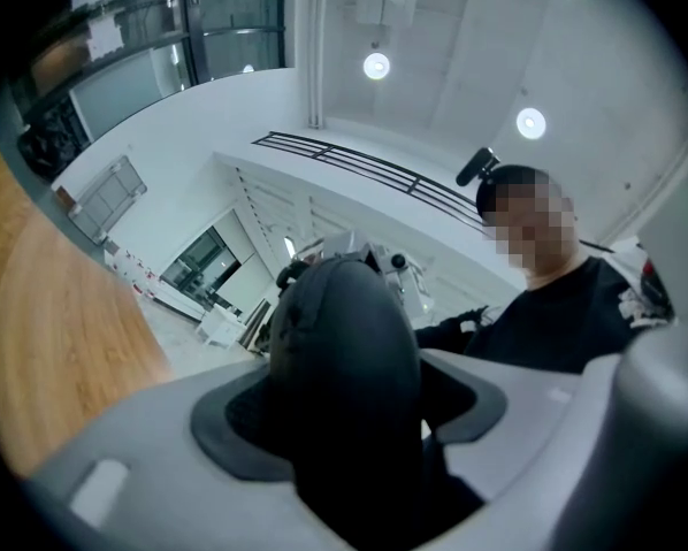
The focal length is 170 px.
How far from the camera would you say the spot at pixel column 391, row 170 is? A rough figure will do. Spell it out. Two hundred one centimetres
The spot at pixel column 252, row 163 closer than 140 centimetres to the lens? No
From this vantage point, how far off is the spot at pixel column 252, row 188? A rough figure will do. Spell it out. Two hundred sixty-four centimetres
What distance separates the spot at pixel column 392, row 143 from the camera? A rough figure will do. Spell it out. Two hundred seventy-two centimetres
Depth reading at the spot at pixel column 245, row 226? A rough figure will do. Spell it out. Three hundred thirty-five centimetres
